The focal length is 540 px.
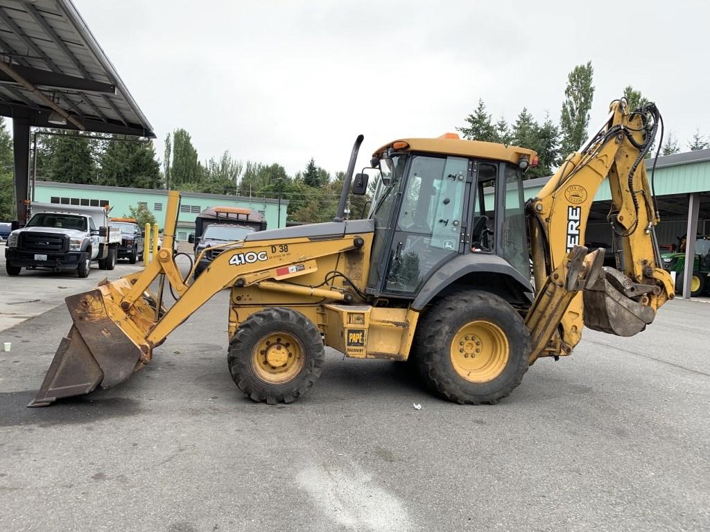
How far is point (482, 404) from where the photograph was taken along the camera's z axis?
17.7ft

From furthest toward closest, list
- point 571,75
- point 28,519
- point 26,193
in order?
point 571,75
point 26,193
point 28,519

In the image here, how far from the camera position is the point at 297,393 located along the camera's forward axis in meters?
5.10

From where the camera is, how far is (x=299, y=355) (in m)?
5.13

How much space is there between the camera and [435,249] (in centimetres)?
549

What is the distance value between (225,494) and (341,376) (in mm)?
3013

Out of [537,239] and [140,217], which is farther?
[140,217]

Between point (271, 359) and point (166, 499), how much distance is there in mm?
1945

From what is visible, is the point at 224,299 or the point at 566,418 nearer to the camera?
the point at 566,418

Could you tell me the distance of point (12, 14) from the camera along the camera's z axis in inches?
442

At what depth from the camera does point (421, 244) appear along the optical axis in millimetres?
5477

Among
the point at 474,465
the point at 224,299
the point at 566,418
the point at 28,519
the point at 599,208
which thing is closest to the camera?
the point at 28,519

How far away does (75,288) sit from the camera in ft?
46.0

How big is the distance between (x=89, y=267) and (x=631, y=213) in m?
16.2

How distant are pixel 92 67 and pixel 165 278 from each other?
10922 millimetres

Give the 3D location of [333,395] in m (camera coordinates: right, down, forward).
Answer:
(-0.22, 1.33, 5.55)

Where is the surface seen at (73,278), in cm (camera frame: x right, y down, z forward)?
(-879, 38, 1684)

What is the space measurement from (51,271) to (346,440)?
18.0m

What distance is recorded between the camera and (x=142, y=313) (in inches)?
232

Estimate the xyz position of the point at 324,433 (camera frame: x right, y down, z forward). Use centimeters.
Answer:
(-25, 139, 447)

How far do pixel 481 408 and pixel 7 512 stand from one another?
12.9ft

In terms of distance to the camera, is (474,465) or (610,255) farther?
(610,255)

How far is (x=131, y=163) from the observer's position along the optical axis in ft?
219
